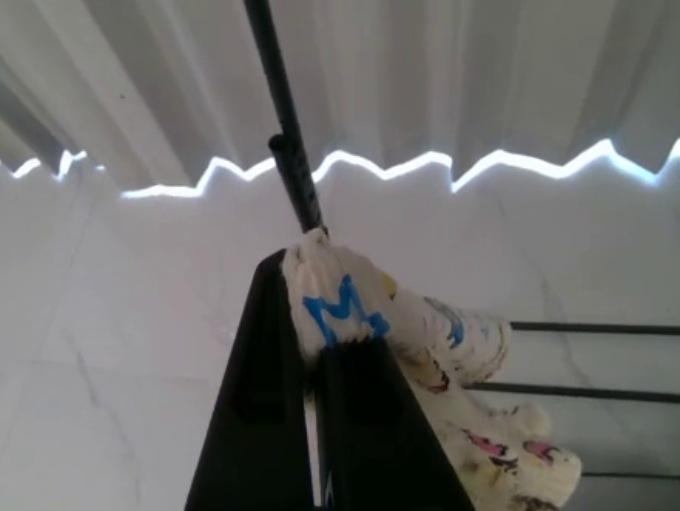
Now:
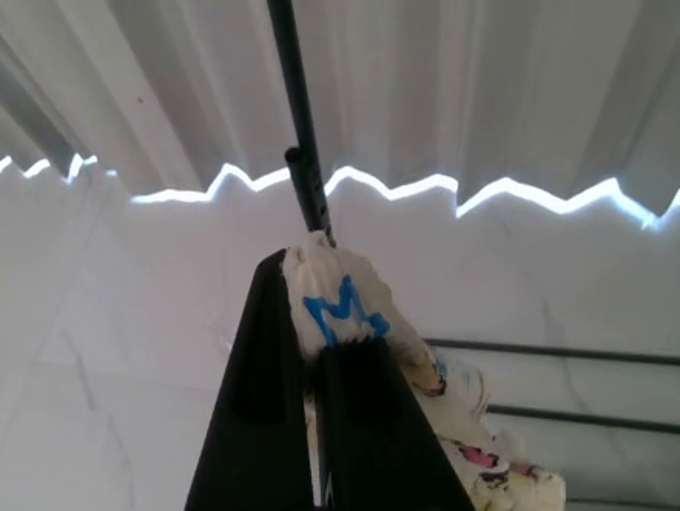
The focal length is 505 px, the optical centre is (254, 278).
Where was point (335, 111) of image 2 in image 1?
[323, 94]
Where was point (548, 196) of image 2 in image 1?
[543, 164]
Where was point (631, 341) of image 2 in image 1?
[630, 313]
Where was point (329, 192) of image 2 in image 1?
[319, 177]
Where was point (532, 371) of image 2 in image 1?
[532, 347]
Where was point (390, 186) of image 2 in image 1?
[384, 166]
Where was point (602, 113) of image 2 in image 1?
[593, 82]
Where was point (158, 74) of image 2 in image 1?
[141, 65]
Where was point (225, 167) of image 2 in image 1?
[214, 160]
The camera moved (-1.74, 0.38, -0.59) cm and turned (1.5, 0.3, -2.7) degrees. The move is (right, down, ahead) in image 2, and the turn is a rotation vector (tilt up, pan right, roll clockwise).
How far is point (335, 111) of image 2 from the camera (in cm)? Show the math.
Match in image 1: (323, 94)
Lens distortion: small
Corrected for the turn = (323, 94) rotated by (-1.5, -0.3, 2.7) degrees = (328, 112)
Disparity in x = 328 − 335 = -7 px, too small to triangulate
Depth by eye ≈ 120.1 cm
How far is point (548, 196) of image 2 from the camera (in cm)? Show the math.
Match in image 1: (543, 164)
Lens distortion: small
Corrected for the turn = (543, 164) rotated by (-1.5, -0.3, 2.7) degrees = (543, 192)
Disparity in x = 543 − 548 = -5 px, too small to triangulate
Depth by eye ≈ 126.3 cm
